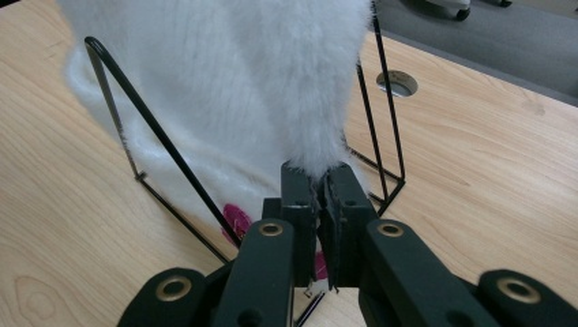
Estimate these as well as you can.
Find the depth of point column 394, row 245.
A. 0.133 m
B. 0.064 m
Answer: B
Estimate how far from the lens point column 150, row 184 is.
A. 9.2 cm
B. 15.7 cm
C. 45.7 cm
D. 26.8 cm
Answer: D
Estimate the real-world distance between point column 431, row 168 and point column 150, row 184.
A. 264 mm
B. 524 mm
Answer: A
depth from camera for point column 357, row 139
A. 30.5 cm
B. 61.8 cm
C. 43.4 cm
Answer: A
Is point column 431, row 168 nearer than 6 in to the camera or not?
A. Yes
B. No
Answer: B
